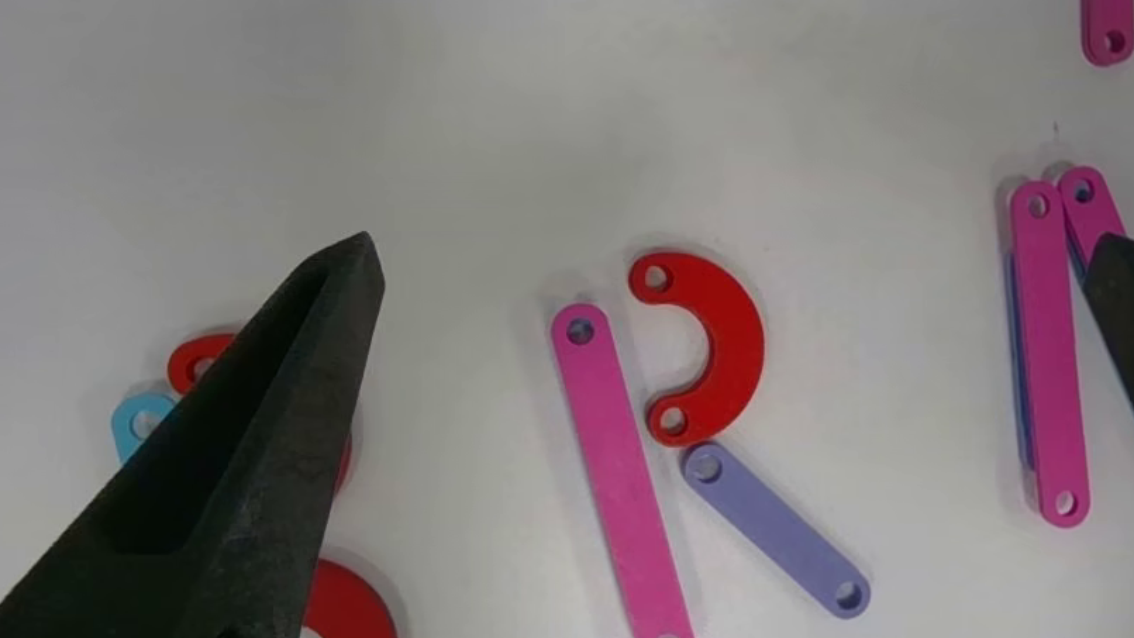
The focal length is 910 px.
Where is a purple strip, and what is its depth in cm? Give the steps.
Location: (775, 528)
Endpoints: (688, 449), (864, 609)
Apparent size = √((864 - 688)² + (609 - 449)²) = 238 px
Real size ≈ 9.0 cm
Depth = focal length · real size / apparent size = 910 · 9.0 / 238 = 34.4 cm
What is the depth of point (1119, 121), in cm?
35.6
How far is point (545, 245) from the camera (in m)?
0.318
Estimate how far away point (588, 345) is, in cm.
30.8
